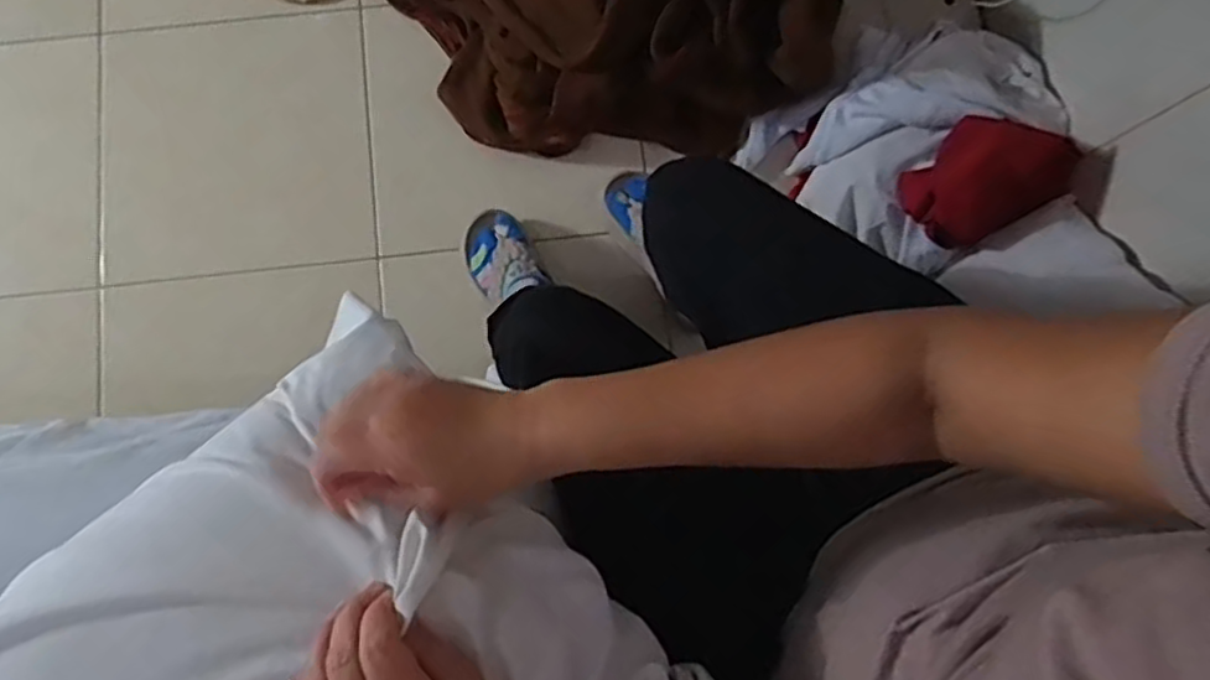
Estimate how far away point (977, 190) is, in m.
1.02
